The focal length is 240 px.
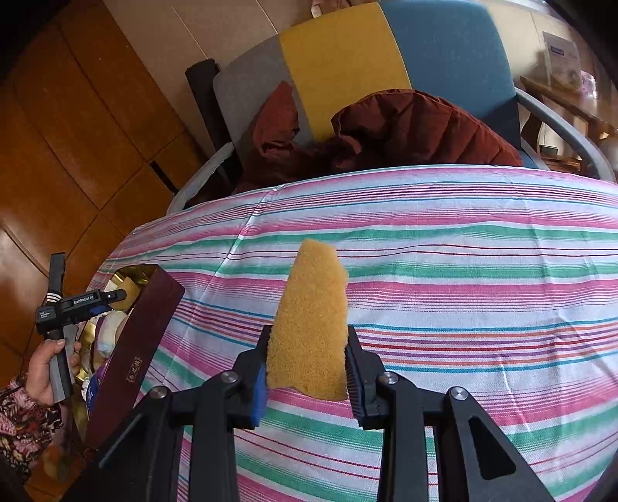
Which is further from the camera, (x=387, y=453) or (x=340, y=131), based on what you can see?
(x=340, y=131)

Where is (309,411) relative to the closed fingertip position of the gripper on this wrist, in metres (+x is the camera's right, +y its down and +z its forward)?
(0.000, 0.064, 0.018)

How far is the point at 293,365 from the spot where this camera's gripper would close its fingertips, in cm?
4.5

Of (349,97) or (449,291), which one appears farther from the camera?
(349,97)

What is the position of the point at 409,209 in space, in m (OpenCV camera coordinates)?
(0.109, -0.064, 0.230)

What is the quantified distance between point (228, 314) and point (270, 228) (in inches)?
4.86

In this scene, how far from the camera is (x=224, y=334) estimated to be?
0.220 m

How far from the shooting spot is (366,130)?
0.398 meters

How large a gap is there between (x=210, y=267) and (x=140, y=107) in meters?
1.339

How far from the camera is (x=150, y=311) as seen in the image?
24.5cm

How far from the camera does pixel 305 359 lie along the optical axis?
0.086 m

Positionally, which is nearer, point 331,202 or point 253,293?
point 253,293

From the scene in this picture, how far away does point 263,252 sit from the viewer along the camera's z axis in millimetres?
276

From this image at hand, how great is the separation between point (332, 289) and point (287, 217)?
0.709ft

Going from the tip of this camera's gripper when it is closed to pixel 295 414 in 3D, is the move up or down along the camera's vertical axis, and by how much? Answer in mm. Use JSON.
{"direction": "down", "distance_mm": 68}

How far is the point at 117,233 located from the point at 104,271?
306mm

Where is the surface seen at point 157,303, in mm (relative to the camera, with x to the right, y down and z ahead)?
(-190, 42, 255)

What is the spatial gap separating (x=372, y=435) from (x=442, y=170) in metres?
0.295

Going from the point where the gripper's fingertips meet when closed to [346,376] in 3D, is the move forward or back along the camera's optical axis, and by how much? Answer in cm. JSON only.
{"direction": "back", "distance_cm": 4.4}

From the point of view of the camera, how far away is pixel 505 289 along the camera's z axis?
141 mm

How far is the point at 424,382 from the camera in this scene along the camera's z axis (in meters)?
0.132

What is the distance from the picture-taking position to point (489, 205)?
19.0 centimetres

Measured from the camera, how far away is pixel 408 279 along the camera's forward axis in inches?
7.25

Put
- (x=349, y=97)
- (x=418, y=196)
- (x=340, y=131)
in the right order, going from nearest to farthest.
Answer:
(x=418, y=196) → (x=340, y=131) → (x=349, y=97)

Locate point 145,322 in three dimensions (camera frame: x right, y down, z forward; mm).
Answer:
(-199, 64, 237)

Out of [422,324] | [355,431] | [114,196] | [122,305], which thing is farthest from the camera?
[114,196]

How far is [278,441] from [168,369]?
0.161 metres
